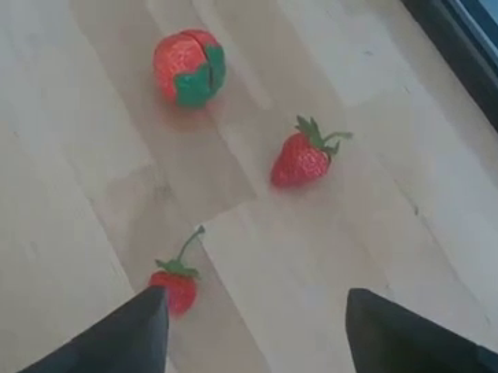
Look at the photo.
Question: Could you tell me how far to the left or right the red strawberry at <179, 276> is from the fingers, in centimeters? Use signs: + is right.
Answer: -3.1

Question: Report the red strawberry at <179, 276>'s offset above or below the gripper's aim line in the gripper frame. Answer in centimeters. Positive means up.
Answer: -4.6

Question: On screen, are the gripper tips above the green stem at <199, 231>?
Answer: no

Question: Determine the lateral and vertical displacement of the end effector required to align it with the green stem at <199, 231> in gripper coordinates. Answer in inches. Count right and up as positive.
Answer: [-0.8, -1.1]

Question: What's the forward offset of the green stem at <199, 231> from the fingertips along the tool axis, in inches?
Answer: 6.2

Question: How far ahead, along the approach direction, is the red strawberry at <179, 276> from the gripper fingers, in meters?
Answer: 0.131

